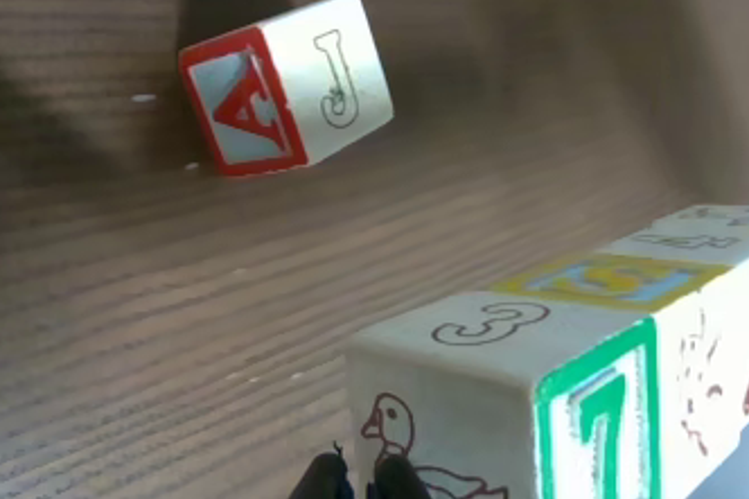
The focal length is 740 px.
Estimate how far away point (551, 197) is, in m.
0.285
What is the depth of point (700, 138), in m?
0.416
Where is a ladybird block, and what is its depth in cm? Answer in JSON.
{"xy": [285, 86], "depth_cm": 14.3}
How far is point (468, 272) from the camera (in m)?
0.242
